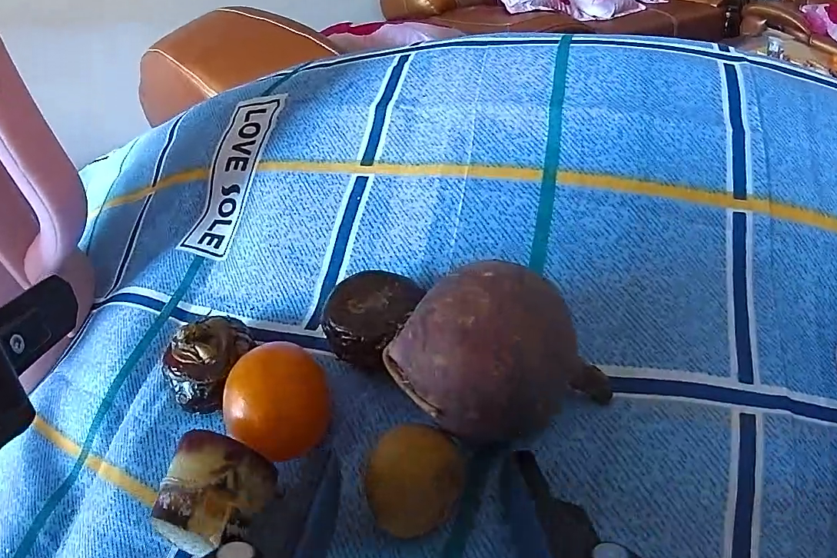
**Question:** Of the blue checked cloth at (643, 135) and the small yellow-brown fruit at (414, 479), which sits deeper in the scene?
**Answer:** The blue checked cloth is farther.

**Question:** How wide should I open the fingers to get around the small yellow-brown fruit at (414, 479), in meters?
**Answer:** Looks like 0.025 m.

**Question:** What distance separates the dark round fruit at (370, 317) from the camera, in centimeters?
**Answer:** Roughly 14.6 cm.

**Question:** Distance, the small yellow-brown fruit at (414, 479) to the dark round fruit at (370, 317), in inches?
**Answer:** roughly 2.2 in

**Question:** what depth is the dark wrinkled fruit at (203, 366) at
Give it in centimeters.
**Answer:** Close to 15.2 cm.

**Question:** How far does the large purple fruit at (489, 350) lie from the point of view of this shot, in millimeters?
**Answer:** 106 mm from the camera.

